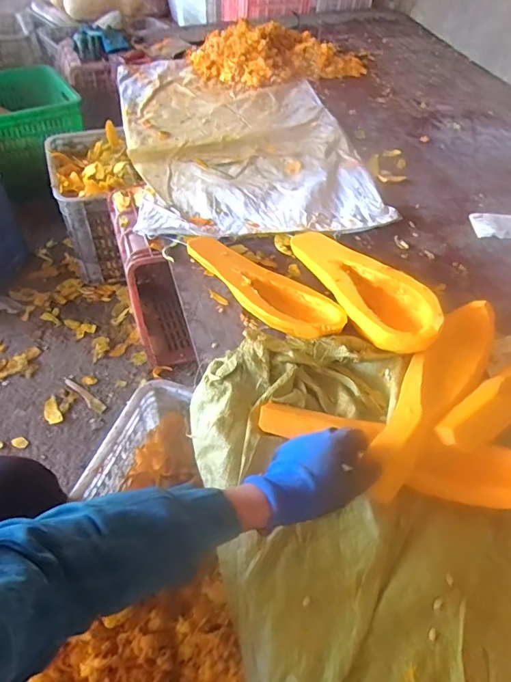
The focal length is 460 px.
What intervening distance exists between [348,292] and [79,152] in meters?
1.096

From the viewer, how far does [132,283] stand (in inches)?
38.25

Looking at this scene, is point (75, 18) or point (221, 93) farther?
point (75, 18)

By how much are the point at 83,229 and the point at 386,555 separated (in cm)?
111.1

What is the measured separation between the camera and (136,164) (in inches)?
45.02

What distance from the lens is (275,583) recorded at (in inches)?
20.06

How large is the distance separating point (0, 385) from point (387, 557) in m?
0.981

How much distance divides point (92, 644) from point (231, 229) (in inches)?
29.93

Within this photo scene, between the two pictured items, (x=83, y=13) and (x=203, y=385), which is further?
(x=83, y=13)

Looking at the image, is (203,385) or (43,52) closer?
(203,385)

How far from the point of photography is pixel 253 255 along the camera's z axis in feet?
2.984

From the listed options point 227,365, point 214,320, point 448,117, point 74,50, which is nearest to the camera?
point 227,365

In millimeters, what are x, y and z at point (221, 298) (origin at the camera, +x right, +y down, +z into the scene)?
(-61, -76, 824)

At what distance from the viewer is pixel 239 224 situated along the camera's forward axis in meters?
0.970

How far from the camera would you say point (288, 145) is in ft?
3.915

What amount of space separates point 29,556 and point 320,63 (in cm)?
166.2

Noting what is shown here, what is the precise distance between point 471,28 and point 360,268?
1.491 metres

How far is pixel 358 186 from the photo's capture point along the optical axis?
1076mm

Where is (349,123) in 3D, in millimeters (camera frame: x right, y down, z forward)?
(267, -619, 1294)

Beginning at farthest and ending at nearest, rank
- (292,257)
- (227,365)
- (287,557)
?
(292,257) > (227,365) > (287,557)

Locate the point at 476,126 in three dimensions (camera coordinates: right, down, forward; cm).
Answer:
(63.7, -62.0, 131.3)

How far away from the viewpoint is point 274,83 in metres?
1.469

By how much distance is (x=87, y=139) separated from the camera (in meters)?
1.436
